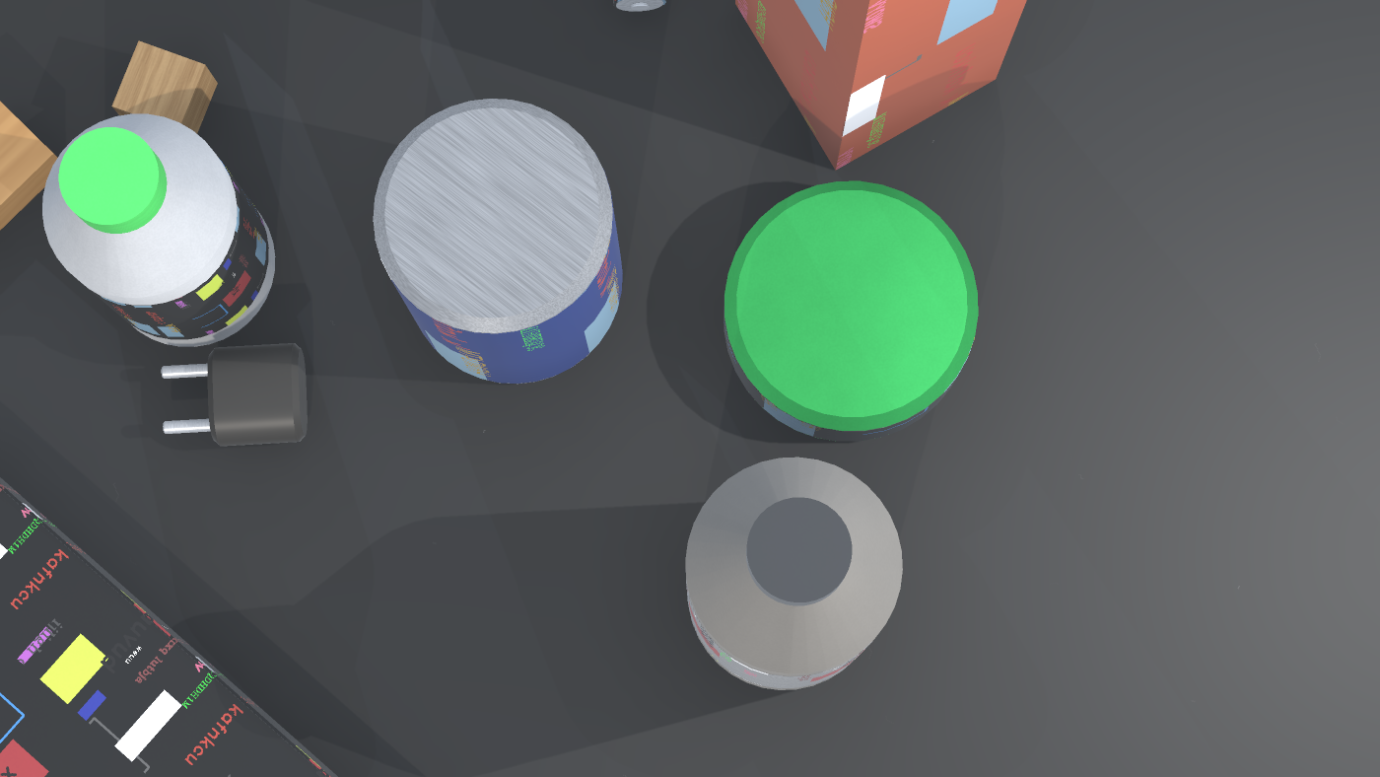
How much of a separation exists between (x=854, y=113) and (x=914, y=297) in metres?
0.069

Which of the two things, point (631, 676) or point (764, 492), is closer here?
point (764, 492)

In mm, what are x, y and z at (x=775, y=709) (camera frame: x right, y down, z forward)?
(29, 108, 943)

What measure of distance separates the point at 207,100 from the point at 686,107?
6.57 inches

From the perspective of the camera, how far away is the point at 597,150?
97.3 centimetres

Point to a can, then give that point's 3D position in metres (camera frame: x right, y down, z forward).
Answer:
[850, 311], at (0.053, -0.026, 0.928)

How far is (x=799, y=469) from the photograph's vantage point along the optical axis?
0.836m

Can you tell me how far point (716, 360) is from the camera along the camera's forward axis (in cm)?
96.1

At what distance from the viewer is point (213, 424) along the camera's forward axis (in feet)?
3.077

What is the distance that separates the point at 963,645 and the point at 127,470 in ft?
0.957

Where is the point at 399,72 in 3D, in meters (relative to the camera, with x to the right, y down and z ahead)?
(-0.102, -0.111, 0.977)

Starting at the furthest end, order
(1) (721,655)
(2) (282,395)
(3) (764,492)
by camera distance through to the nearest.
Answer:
(2) (282,395), (1) (721,655), (3) (764,492)

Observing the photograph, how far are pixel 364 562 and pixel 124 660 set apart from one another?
8.6 centimetres

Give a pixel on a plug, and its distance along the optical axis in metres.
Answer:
(249, 394), 0.938 metres

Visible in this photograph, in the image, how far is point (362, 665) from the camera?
946 mm

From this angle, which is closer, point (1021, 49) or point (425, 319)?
point (425, 319)

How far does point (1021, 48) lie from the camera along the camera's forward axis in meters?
0.977

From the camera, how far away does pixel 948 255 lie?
93.1 centimetres

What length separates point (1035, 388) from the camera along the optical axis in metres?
0.959
